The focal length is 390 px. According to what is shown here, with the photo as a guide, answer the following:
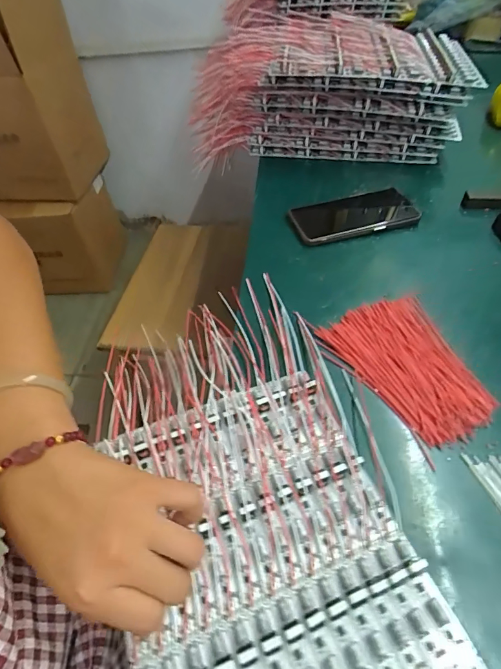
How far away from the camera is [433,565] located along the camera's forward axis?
0.264m

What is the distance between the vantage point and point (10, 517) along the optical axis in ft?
0.713

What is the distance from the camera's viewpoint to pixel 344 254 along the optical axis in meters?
0.479

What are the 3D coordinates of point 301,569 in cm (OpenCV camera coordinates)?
(3.5, 16.0, 26.3)

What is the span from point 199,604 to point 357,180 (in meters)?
0.555

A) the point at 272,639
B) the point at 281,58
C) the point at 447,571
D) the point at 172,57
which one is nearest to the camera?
the point at 272,639

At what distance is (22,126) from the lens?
1.097 meters

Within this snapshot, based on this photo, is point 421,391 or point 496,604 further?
point 421,391

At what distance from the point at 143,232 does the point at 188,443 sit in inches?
60.40

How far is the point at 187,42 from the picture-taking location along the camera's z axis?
40.45 inches

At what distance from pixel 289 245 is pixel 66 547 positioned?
15.69 inches

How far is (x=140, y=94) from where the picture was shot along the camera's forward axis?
4.272 ft

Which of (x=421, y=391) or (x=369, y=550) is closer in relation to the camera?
(x=369, y=550)

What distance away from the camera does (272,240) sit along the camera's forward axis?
0.512 meters

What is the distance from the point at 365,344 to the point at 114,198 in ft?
5.343

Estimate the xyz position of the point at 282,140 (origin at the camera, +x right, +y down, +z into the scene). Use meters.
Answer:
(0.051, -0.306, 0.621)

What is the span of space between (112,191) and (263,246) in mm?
1424

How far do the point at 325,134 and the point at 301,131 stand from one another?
37 millimetres

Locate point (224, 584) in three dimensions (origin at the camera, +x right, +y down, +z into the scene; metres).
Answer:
(-0.017, 0.166, 0.257)

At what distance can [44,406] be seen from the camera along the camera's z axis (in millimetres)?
257

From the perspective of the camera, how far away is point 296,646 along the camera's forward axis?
237 millimetres

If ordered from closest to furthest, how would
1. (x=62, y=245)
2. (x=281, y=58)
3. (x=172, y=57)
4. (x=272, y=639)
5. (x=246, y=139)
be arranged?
(x=272, y=639), (x=281, y=58), (x=246, y=139), (x=172, y=57), (x=62, y=245)

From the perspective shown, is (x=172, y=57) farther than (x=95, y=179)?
No
